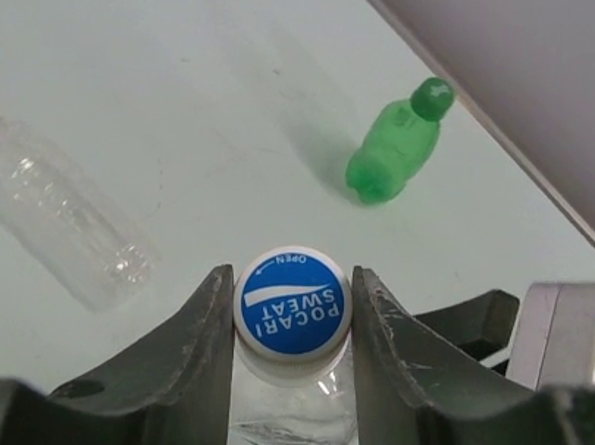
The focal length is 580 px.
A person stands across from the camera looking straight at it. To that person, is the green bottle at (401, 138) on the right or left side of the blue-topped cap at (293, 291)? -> left
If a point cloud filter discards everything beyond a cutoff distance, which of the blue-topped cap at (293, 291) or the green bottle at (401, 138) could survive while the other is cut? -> the blue-topped cap
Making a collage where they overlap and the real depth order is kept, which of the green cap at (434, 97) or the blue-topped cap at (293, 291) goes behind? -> the green cap
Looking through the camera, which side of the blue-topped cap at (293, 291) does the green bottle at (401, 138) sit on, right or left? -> right
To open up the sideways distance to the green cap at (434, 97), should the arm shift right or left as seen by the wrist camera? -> left
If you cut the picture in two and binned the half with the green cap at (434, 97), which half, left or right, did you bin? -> right
